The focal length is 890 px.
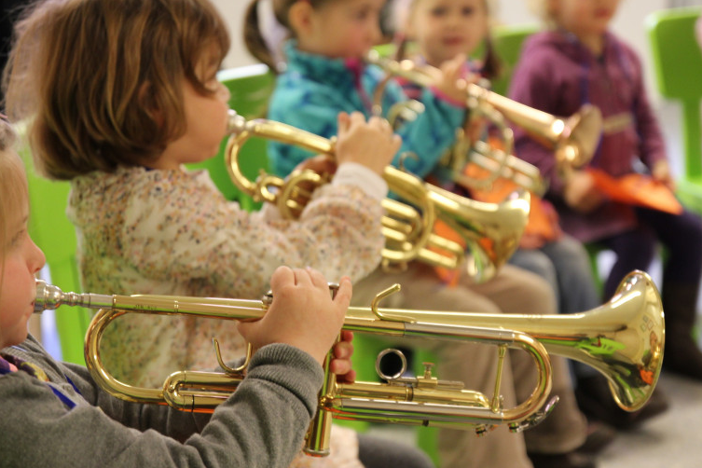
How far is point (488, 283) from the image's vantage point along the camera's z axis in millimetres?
1582

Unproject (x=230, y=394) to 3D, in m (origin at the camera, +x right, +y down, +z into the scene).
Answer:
(-0.11, 0.15, 0.82)

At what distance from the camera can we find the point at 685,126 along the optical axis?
2443mm

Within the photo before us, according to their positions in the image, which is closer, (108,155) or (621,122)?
(108,155)

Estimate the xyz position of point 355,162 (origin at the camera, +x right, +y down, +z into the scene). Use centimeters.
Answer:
(1, -10, 119)

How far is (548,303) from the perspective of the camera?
1592mm

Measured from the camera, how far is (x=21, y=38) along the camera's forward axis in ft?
3.35

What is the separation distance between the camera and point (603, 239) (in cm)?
199

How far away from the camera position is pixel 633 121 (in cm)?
214

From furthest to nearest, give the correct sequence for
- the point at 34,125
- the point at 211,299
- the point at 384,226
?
the point at 384,226 → the point at 34,125 → the point at 211,299

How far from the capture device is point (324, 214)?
112cm

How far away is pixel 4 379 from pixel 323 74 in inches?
39.8

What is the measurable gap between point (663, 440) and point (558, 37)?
3.07 feet

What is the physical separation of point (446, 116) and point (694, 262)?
87 centimetres

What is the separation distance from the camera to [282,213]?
1230mm

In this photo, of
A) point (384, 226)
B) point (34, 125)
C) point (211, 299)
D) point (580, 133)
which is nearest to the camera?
point (211, 299)

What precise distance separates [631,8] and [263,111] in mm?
3088

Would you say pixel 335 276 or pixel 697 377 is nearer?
pixel 335 276

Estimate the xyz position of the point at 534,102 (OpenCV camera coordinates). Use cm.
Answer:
(42, -30, 204)

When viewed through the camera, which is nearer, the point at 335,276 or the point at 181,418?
the point at 181,418

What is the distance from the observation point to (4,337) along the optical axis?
27.7 inches

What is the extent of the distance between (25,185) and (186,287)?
35cm

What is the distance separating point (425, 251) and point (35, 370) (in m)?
0.75
